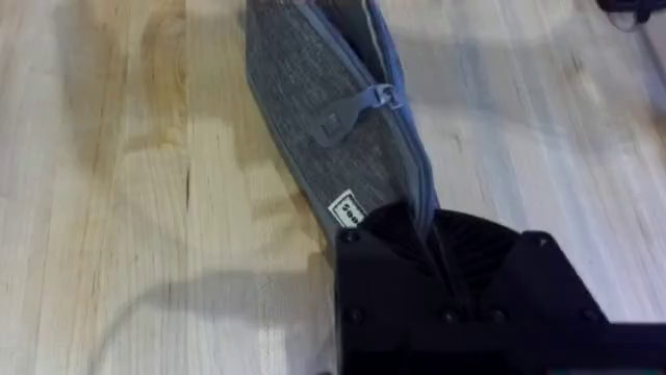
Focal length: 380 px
distance from camera to the point at (664,177)? Measure in cm. Digits only.
30.9

Using depth, how far is the point at (105,269) from the bag at (313,125)? Measure in cm. Digits only.
17.1

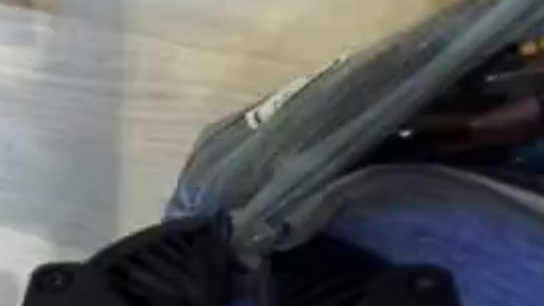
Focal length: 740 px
distance from camera to the point at (329,29)? Measure in cm. Digits only.
28.1

Using depth, how far is the point at (162,53) from the point at (450,129)? Measure in cm. Digits only.
13.0

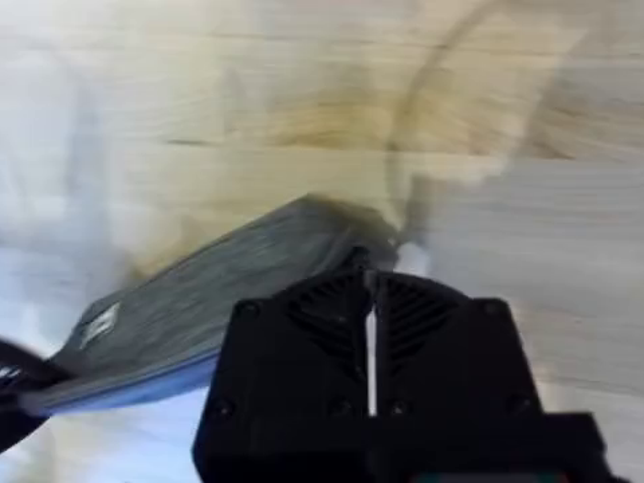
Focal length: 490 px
distance from camera to the point at (423,165)? Measure in cm. Digits only.
28.2

Using depth, how far is the bag at (201,309) from the point at (466,246)? Measure in cm. Digits only.
15.7

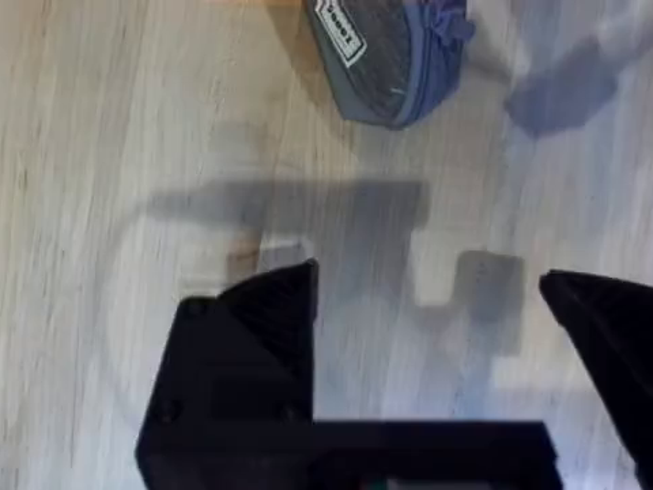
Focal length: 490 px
distance from camera to the point at (518,21)? Measure in cm. Digits only.
31.3

Using depth, how far is the bag at (389,55) from the point at (592,172)? Measure in cm. Digits only.
16.0

